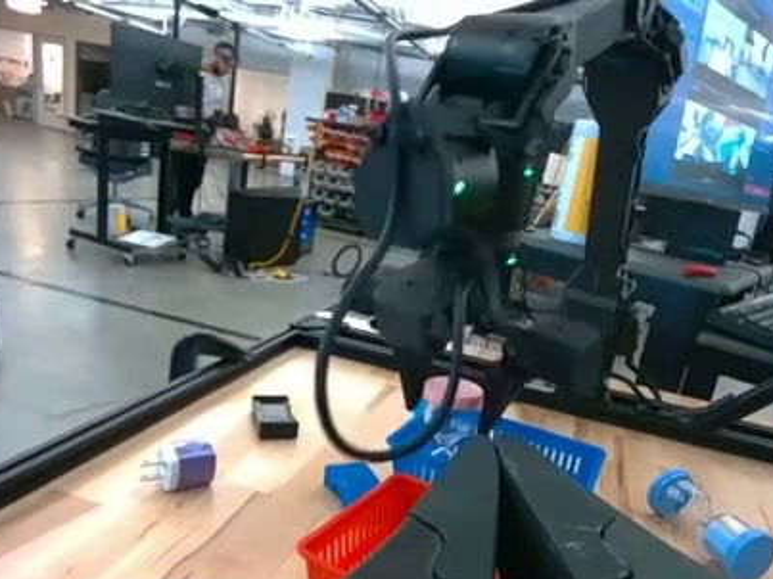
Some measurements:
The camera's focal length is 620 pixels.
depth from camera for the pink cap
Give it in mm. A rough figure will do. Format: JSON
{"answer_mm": 463}
